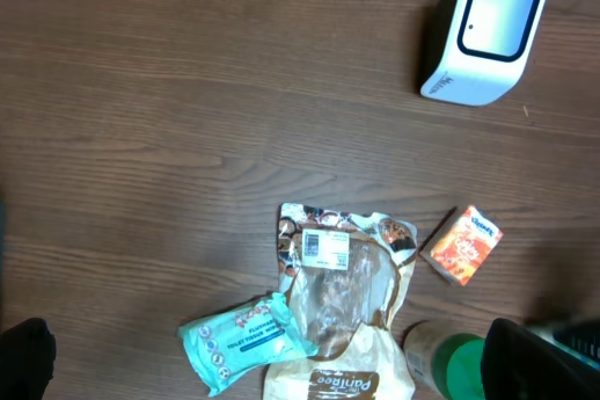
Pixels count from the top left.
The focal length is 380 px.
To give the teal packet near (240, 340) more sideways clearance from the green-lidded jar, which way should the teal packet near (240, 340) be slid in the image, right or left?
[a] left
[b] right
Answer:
[a] left
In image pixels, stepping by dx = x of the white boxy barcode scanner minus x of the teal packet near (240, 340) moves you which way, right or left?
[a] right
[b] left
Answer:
[a] right
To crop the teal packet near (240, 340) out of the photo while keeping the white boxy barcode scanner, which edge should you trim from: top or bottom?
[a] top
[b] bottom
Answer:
[b] bottom
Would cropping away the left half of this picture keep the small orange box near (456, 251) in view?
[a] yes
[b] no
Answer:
[a] yes
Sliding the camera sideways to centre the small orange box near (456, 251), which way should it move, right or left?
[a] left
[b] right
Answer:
[b] right
